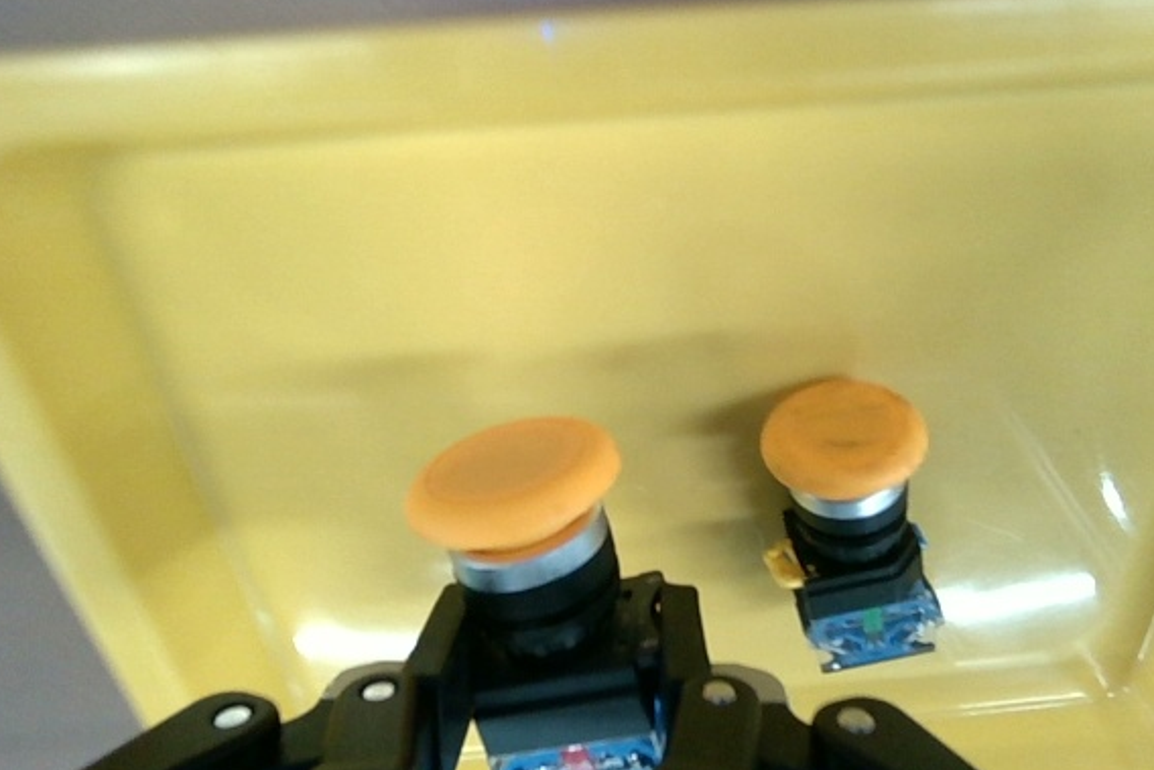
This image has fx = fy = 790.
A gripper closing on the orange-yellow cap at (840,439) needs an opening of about 1.5 in.
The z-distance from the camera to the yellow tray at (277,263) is 7.2 in.
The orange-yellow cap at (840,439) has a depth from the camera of 7.5 in.
